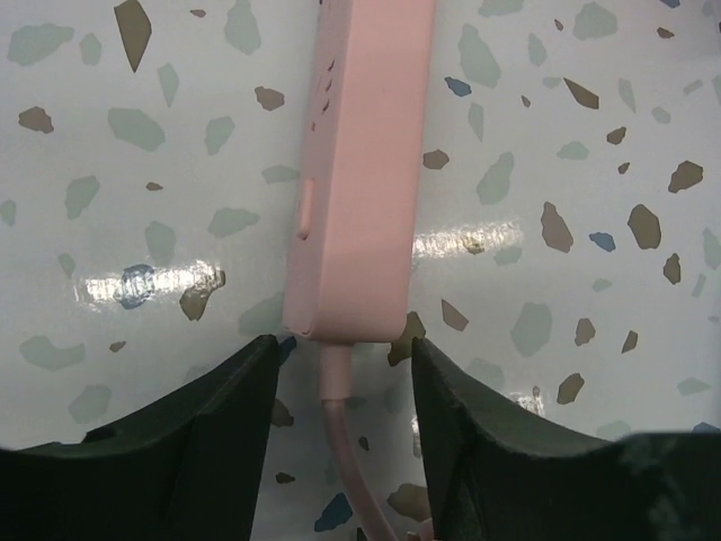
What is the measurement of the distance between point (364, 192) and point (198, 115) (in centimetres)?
7.8

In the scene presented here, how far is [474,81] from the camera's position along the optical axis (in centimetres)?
17.4

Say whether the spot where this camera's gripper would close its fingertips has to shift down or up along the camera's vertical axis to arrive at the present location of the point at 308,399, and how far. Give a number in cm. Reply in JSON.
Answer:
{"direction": "down", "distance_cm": 1.9}

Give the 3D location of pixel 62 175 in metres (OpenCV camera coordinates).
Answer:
(-0.104, -0.034, 0.147)

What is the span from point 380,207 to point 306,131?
0.050 m

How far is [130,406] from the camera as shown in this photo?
14.4cm

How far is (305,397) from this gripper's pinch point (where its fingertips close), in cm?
2.3

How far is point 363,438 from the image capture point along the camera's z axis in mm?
155

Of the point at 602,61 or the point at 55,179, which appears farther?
the point at 602,61

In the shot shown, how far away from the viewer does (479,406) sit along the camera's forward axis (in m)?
0.087

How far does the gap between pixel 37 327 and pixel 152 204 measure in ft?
0.178

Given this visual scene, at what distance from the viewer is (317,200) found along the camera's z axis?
12.5cm

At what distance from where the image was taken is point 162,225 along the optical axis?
0.495 ft

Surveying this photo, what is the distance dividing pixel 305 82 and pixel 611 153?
12.7 centimetres

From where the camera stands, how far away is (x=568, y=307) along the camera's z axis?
0.563 feet

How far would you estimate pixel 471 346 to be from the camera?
164 millimetres

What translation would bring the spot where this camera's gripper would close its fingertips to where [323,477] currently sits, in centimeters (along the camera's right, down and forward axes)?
(-0.7, 4.6, 0.4)

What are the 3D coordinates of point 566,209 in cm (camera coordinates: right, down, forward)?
(8.0, -2.6, 17.5)

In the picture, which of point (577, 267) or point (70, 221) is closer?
point (70, 221)

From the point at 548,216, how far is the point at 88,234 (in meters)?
0.168

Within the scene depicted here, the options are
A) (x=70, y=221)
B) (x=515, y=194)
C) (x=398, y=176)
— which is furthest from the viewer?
(x=515, y=194)

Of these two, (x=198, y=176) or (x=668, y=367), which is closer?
(x=198, y=176)

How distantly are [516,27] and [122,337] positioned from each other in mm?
192

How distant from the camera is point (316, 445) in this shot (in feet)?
0.500

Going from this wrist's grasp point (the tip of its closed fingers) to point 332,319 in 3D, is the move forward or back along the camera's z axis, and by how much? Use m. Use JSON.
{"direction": "back", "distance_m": 0.034}

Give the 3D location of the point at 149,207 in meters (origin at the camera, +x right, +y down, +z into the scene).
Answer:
(-0.075, -0.023, 0.151)

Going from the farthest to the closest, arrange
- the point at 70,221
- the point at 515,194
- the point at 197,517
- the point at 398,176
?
the point at 515,194 → the point at 70,221 → the point at 398,176 → the point at 197,517
